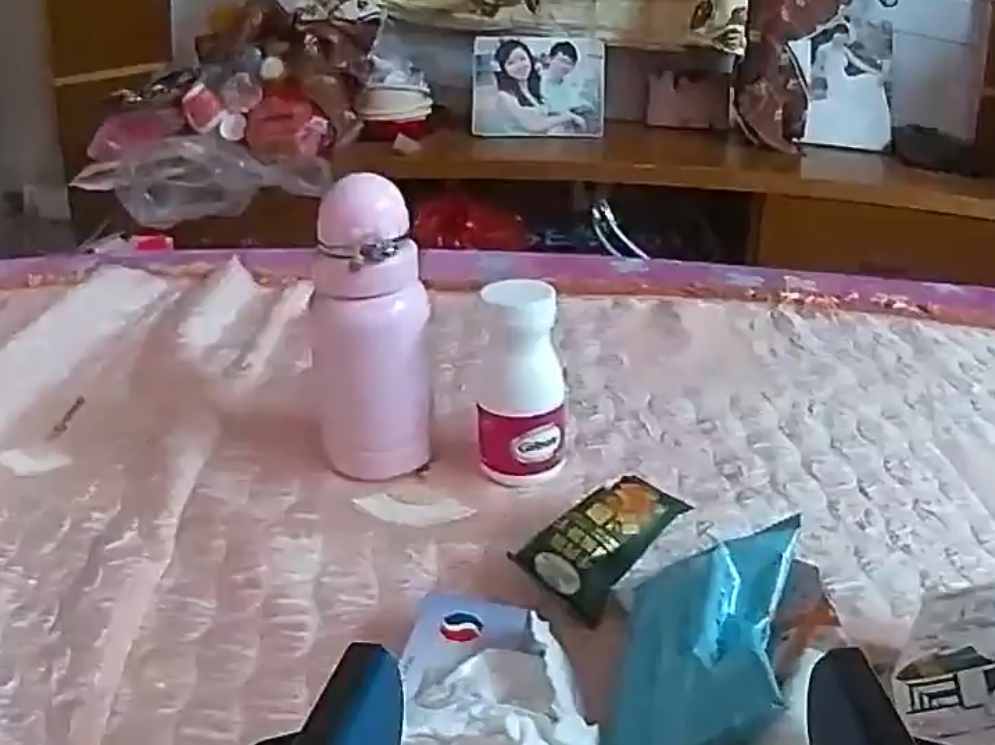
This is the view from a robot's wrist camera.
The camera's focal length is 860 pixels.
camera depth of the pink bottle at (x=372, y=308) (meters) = 0.421
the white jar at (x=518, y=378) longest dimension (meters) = 0.111
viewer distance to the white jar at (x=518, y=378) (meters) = 0.442
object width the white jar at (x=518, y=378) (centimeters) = 4.7
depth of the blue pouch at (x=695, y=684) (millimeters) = 284
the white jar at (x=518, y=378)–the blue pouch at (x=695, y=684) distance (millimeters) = 212
